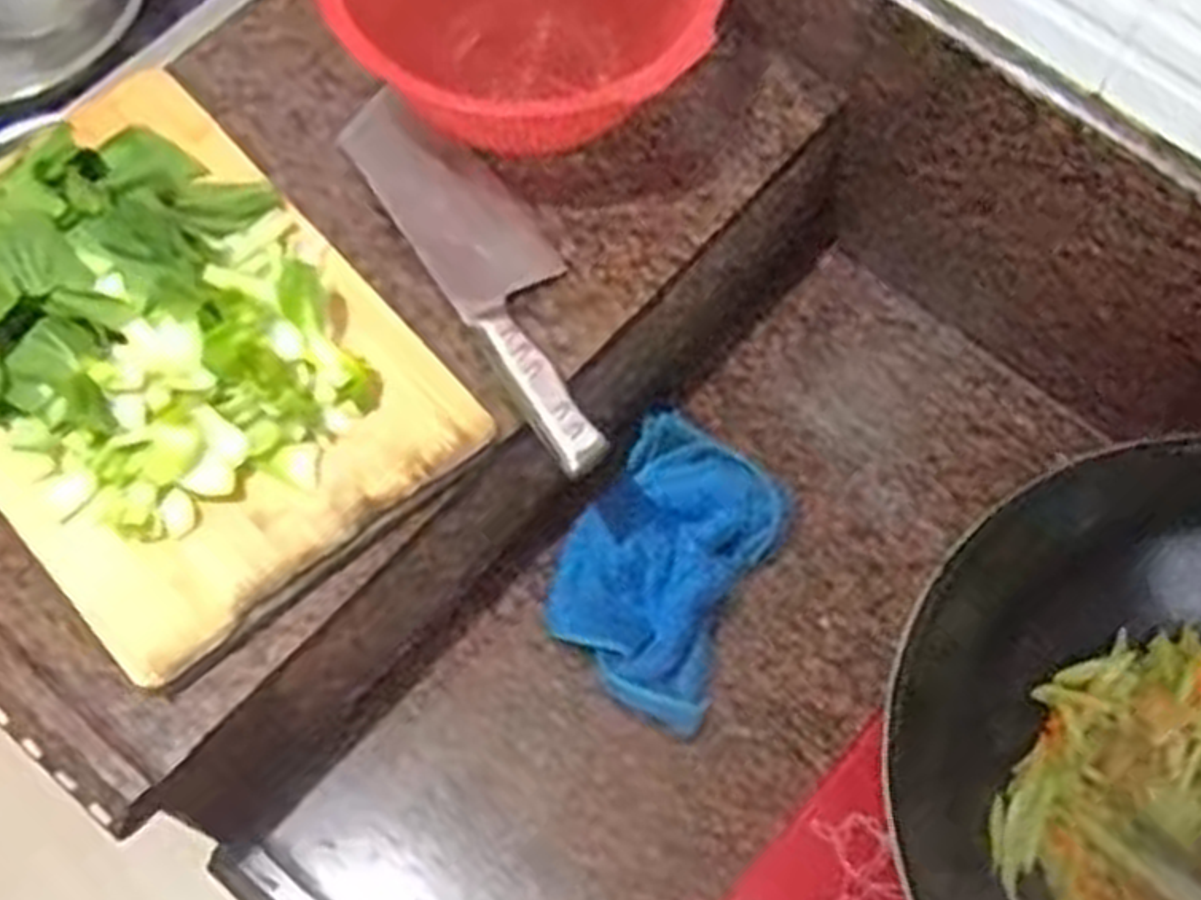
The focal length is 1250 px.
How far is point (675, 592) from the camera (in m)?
0.735
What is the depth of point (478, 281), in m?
0.673
